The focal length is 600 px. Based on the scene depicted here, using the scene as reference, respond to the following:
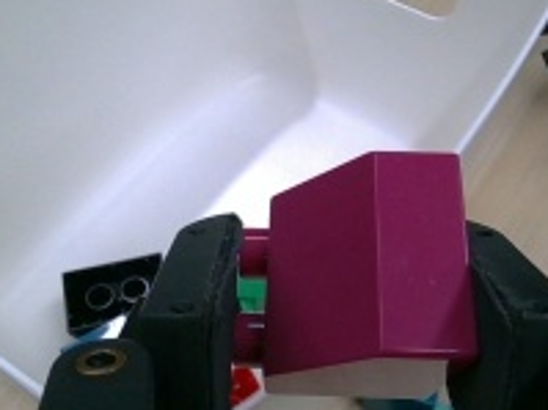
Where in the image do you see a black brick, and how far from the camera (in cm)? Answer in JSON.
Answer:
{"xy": [114, 301], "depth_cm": 27.5}

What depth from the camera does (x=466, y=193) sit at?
353 mm

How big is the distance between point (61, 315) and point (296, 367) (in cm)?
23.2

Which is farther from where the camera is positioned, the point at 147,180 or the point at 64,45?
the point at 147,180

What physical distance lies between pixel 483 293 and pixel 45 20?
0.770ft

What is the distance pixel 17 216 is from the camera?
0.291 meters

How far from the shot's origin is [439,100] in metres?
0.332

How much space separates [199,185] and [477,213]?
0.530 feet

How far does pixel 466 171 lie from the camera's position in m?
0.364

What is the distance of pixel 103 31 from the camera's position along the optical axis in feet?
0.949

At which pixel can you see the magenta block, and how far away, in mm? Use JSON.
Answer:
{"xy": [370, 268], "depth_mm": 88}

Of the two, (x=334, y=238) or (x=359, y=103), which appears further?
(x=359, y=103)

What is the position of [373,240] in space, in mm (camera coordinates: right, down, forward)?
(15, 5, 90)

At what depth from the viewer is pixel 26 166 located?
28.3 centimetres

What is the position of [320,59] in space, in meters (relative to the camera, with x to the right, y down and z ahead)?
(0.029, -0.088, 0.367)

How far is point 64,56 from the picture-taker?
27.6 centimetres

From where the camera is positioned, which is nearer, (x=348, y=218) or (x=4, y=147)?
(x=348, y=218)

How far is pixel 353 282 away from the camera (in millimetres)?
89
